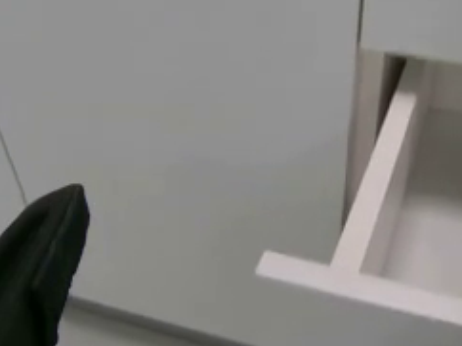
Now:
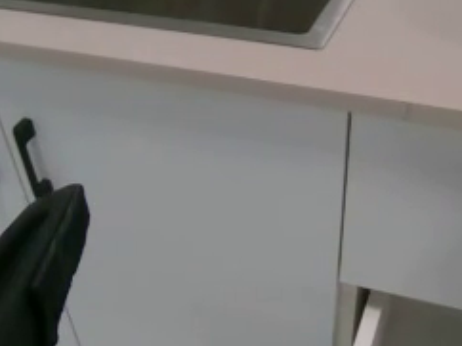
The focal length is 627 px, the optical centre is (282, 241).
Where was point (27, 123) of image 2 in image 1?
out of view
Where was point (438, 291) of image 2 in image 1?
out of view
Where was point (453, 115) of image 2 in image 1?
out of view
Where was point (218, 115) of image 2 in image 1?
out of view
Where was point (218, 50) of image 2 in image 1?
out of view
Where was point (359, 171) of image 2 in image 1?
out of view
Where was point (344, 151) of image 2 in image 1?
out of view
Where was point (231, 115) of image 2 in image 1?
out of view
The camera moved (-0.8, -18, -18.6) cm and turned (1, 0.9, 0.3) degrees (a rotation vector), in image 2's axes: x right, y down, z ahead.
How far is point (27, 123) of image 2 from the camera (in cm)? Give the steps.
Same point in image 1: out of view, so can't triangulate
Depth ≈ 62.8 cm
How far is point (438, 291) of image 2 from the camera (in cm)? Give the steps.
Same point in image 1: out of view, so can't triangulate
Depth ≈ 61.9 cm
